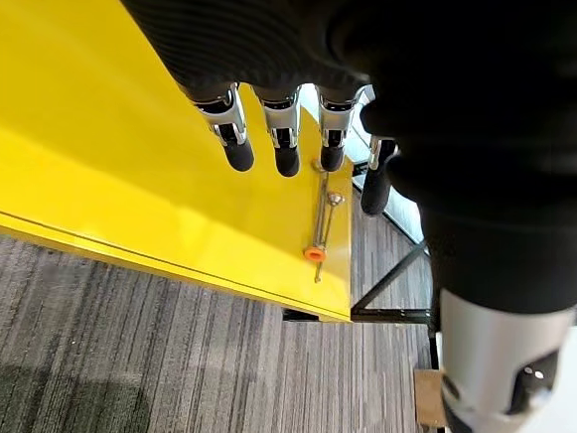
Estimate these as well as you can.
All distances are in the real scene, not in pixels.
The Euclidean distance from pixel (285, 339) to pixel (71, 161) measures 64.6 centimeters.
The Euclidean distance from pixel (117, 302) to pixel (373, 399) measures 96.6 centimeters.
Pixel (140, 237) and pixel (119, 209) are 3.9 centimeters apart.
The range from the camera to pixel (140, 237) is 37.0 centimeters.
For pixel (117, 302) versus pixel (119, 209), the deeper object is pixel (117, 302).
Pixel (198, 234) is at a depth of 43.1 centimeters.
